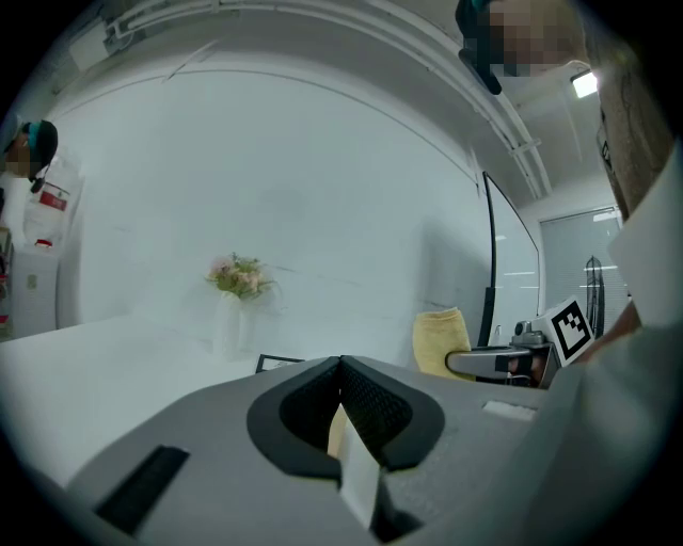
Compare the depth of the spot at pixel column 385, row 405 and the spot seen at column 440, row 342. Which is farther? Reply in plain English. Of the spot at pixel column 385, row 405 and the spot seen at column 440, row 342, the one sitting further away is the spot seen at column 440, row 342.
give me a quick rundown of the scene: Fisheye view over a white table against a pale wall, with a gripper's dark jaws in the foreground. A vase of flowers stands on the table, and a second gripper with a square marker is at the right next to a yellow object. Two people with blurred faces are partly in view at the upper left and upper right.
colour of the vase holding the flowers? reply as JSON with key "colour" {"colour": "white"}
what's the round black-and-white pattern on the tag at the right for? The pattern on that tag is square and blocky, like a fiducial marker, not round.
